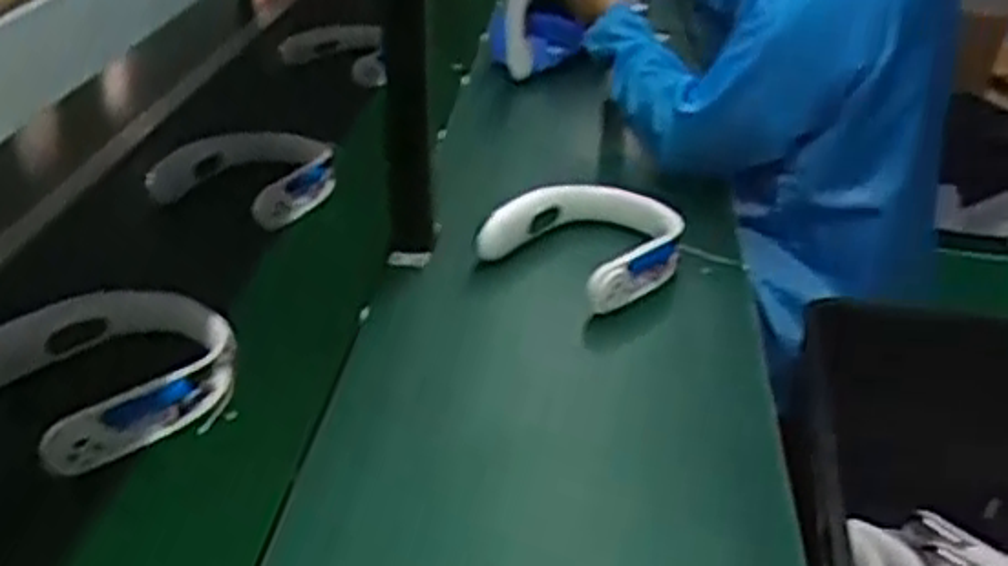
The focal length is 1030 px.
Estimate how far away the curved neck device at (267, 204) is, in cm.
124.1
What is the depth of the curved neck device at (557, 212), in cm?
115.4
